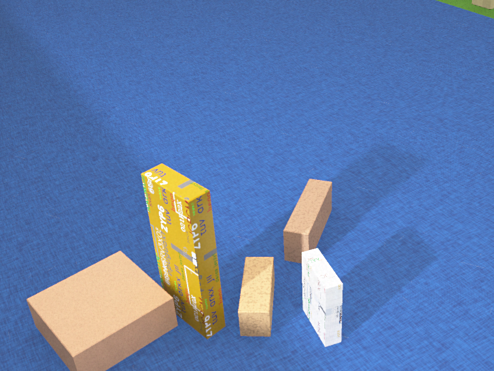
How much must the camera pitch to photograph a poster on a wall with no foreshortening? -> 33 degrees
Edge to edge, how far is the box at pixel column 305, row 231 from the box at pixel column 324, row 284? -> 0.062 m
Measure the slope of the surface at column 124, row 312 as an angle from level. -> 0 degrees
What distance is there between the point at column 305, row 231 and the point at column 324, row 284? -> 0.124 m
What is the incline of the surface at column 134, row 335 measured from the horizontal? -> 90 degrees
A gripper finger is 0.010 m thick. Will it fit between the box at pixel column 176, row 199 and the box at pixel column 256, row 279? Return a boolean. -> True
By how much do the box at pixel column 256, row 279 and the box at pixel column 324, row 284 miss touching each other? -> 0.030 m
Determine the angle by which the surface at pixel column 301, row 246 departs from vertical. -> 0 degrees
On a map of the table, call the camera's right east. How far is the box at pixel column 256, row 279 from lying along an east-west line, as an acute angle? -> 85 degrees
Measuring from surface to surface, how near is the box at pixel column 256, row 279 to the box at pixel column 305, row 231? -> 0.034 m
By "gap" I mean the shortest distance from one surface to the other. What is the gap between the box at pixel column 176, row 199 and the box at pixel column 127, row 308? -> 0.007 m
